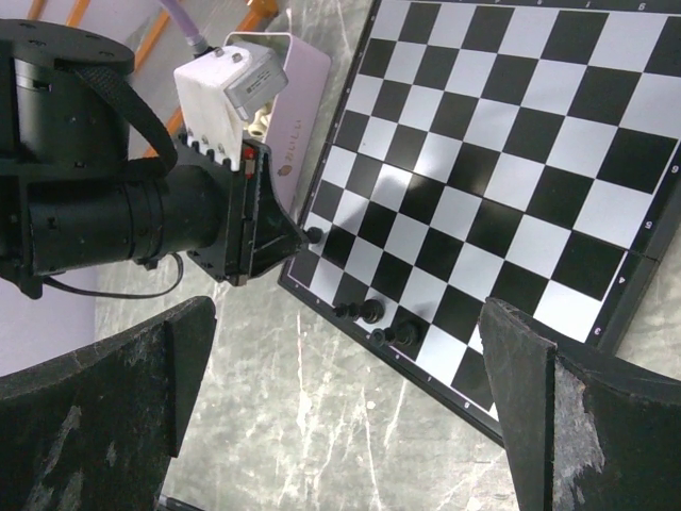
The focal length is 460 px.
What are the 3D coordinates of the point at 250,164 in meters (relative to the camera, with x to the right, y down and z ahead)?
(-0.056, -0.057, 0.292)

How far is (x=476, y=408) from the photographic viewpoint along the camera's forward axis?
0.984 ft

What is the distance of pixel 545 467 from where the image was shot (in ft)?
0.312

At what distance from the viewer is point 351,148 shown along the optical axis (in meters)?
0.398

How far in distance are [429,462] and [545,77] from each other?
0.280 meters

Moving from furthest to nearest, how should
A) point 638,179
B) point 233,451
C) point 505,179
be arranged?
1. point 233,451
2. point 505,179
3. point 638,179

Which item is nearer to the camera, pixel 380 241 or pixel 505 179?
pixel 505 179

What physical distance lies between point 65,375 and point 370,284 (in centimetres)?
29.3

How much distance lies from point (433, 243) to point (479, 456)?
15.1 centimetres

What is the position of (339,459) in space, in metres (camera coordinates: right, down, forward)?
(0.000, 0.176, 0.399)

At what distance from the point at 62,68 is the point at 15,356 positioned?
665 mm

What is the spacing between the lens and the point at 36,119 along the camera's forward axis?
0.699 ft

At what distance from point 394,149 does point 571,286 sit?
0.171m

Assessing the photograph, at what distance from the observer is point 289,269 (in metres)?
0.438

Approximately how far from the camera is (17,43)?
199mm

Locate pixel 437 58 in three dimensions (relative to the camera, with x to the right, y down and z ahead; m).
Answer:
(0.074, -0.149, 0.345)

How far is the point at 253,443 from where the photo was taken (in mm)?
479

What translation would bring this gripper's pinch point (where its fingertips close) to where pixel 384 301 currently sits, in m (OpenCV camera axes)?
(0.033, 0.018, 0.209)

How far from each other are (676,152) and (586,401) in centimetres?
22.5

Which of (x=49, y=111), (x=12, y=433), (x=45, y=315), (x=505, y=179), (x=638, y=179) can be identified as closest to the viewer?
(x=12, y=433)

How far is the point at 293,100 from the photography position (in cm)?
43.2

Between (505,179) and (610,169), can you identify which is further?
(505,179)

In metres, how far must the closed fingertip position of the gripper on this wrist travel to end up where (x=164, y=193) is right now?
0.176

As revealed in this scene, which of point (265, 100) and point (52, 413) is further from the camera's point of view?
point (265, 100)

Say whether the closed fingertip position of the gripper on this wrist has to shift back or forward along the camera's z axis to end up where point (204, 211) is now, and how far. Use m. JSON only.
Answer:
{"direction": "forward", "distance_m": 0.145}

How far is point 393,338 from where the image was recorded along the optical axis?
0.332 metres

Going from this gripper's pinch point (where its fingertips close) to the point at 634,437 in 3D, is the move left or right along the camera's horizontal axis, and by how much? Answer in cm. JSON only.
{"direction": "right", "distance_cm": 4.0}
